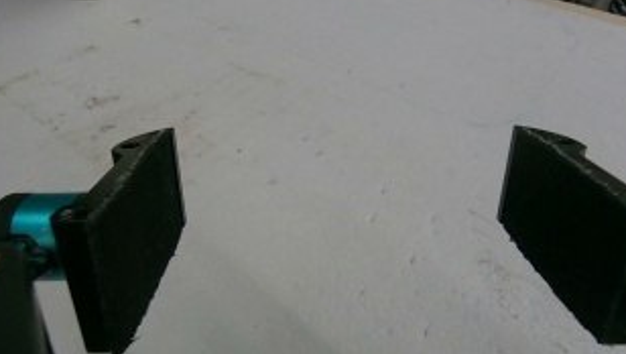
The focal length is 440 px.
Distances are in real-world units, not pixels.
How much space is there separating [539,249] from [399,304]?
8.8 centimetres

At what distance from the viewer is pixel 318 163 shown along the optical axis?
0.237 metres

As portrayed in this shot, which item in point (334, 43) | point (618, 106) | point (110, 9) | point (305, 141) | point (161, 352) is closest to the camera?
point (161, 352)

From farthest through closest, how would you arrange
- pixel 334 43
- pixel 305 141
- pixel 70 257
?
pixel 334 43, pixel 305 141, pixel 70 257

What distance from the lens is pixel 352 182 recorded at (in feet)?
0.746

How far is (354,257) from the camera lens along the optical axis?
19.4 centimetres

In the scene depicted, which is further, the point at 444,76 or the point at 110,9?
the point at 110,9

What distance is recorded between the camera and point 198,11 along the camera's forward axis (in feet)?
1.228

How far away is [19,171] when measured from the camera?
23.2cm

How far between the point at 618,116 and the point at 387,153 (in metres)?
0.149

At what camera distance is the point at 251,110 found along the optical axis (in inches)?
10.68

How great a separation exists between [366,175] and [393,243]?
1.73 inches

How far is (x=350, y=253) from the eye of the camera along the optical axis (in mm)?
196

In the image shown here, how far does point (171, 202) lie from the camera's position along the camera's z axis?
112mm

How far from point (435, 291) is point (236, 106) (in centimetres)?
16.2

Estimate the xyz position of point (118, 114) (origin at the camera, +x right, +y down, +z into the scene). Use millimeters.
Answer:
(-119, -38, 269)

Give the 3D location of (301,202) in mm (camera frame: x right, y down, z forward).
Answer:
(-6, 12, 217)

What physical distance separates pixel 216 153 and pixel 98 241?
0.564 feet

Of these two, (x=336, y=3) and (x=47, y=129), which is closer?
(x=47, y=129)

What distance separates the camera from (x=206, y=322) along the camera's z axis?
0.563 ft

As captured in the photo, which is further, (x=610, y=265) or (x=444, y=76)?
(x=444, y=76)

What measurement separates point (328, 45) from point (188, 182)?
163mm

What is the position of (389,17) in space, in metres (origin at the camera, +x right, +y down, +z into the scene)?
(0.063, -0.132, 0.366)
